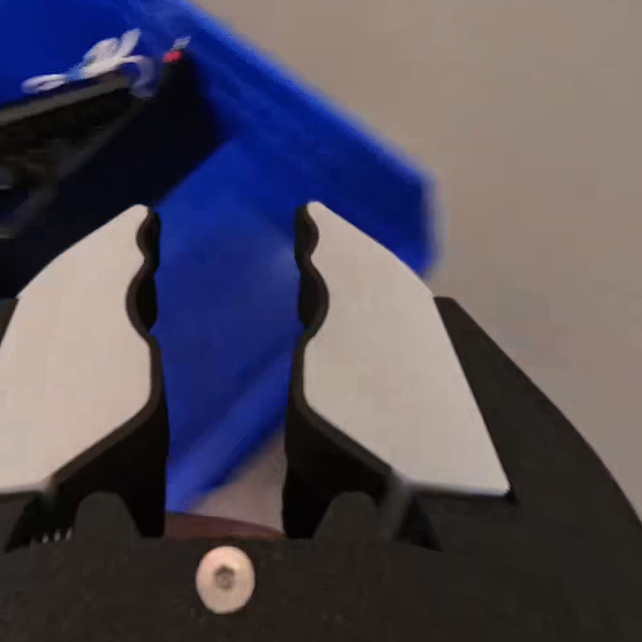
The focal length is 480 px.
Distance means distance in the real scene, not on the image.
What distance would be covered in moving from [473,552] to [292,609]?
0.075 feet

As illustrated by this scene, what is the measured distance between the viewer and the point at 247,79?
0.669ft

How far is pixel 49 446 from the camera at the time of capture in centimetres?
6.3

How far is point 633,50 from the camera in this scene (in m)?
0.282

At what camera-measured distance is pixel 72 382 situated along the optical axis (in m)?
0.071

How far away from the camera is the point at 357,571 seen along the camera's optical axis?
56 millimetres

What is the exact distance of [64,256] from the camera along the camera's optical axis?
0.093 m

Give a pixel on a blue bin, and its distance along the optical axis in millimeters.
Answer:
[311, 150], 217 millimeters

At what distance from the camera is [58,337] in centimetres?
7.7

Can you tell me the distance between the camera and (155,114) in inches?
8.83

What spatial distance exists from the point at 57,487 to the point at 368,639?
3.9cm

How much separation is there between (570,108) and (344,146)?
159 millimetres

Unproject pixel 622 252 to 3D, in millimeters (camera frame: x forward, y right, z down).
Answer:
(262, 140, -38)

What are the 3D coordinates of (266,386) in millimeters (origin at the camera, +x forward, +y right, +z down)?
(215, -27, 26)

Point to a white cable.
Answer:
[94, 64]
